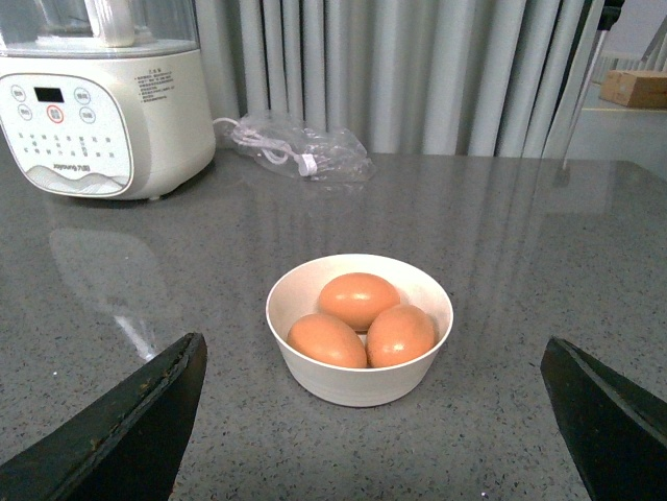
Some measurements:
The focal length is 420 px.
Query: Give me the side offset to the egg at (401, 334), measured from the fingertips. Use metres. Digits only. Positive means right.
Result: 0.032
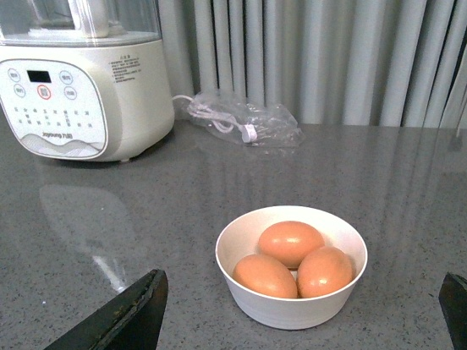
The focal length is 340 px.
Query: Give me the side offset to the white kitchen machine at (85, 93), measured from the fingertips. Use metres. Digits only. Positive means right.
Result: -0.246
